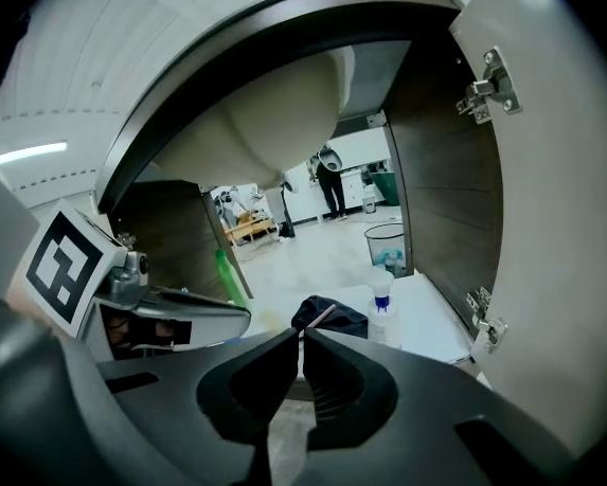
**At what distance from the camera does the spot at [194, 155] appear in cm? Just the number.**
23.9

**Where in the image can you see the black pouch?**
[326, 313]

**How much distance lies between the spot at [358, 165] and the spot at [354, 239], point to point in cm? Just the number.**
242.1

